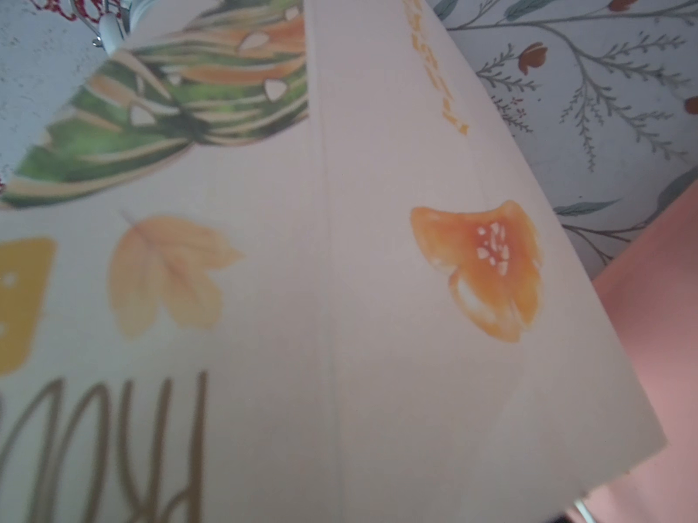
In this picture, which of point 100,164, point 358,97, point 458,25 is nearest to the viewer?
point 100,164

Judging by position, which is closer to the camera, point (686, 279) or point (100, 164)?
point (100, 164)

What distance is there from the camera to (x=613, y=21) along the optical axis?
0.139m

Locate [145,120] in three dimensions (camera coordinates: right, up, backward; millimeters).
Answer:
(-48, 31, -72)

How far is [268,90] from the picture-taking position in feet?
0.272

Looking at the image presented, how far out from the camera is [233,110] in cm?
7.8

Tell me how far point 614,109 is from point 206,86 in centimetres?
18.7

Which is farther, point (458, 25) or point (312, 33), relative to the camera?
point (458, 25)

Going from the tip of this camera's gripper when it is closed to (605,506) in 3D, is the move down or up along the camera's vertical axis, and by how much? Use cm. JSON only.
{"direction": "down", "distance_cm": 7.0}

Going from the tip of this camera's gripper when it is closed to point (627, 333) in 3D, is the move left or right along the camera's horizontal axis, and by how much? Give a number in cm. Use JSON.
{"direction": "right", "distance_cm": 13.3}

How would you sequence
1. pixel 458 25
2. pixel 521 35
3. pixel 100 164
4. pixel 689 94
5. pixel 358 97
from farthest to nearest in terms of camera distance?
pixel 458 25, pixel 521 35, pixel 689 94, pixel 358 97, pixel 100 164

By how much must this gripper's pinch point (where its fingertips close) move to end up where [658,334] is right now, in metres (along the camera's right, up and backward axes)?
(0.142, 0.016, -0.034)

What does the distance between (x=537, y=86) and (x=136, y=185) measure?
201 millimetres

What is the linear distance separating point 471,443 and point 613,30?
0.650 feet

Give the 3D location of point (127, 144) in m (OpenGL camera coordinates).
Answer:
(-0.049, 0.025, -0.068)

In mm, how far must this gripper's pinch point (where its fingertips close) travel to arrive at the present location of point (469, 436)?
36

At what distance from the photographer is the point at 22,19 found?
365mm

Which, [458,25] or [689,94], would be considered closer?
[689,94]

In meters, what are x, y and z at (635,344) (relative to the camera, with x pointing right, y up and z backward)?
(0.141, -0.038, -0.135)

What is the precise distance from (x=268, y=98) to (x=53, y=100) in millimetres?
508

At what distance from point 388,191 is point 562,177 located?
13.4 cm

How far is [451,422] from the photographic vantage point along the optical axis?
70mm

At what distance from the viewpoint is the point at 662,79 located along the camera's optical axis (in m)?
0.128

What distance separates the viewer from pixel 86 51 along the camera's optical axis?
403 mm

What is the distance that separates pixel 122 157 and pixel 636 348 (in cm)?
21.1

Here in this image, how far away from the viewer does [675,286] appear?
0.409 ft

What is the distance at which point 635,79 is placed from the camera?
13.4 cm
